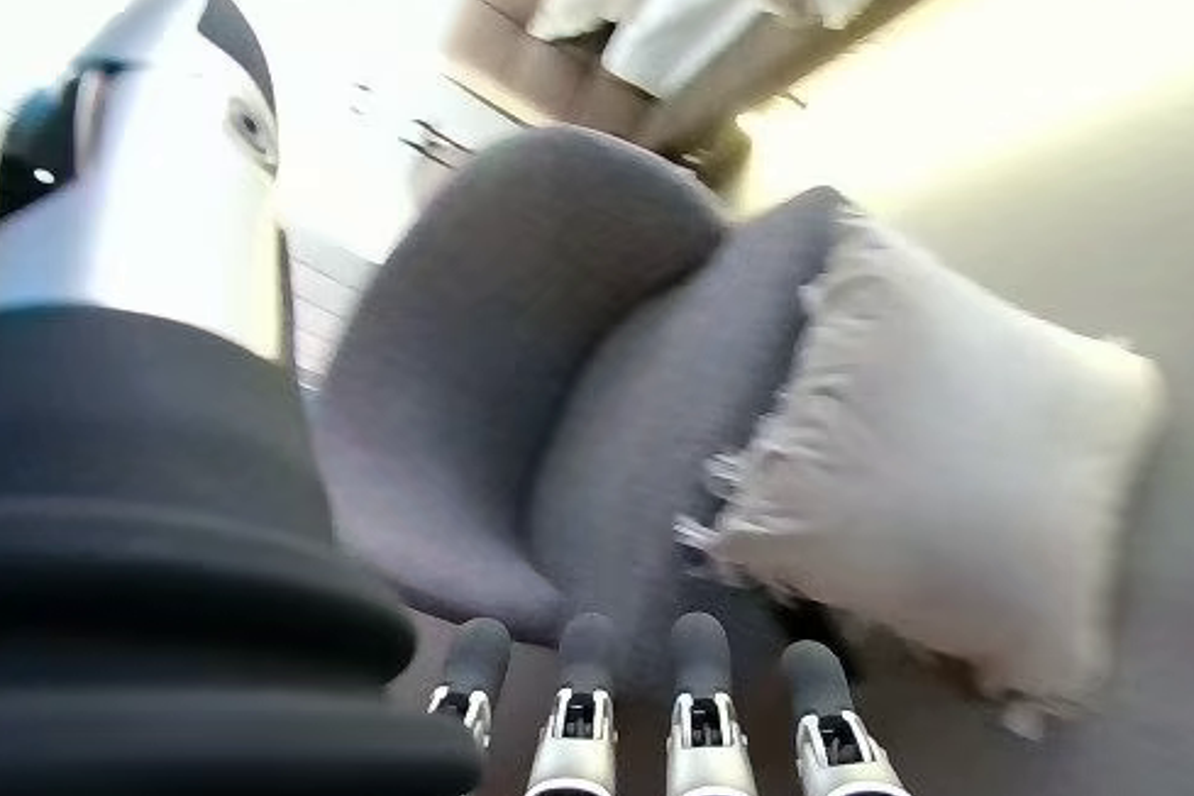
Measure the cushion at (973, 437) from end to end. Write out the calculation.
Physical span ≈ 33.2 cm
Endpoints: (886, 623), (1031, 316)
Span in pixels = √((1031 − 886)² + (623 − 316)²) = 340 px
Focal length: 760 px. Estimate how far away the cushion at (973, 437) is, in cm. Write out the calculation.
Depth = focal length × physical span / span in pixels = 760 × 33.2 / 340 = 74.2 cm
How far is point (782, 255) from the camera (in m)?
0.855
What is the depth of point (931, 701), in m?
0.882
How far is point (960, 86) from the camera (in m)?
1.354
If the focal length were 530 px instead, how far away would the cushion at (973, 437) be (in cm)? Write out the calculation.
Depth = focal length × physical span / span in pixels = 530 × 33.2 / 340 = 51.8 cm
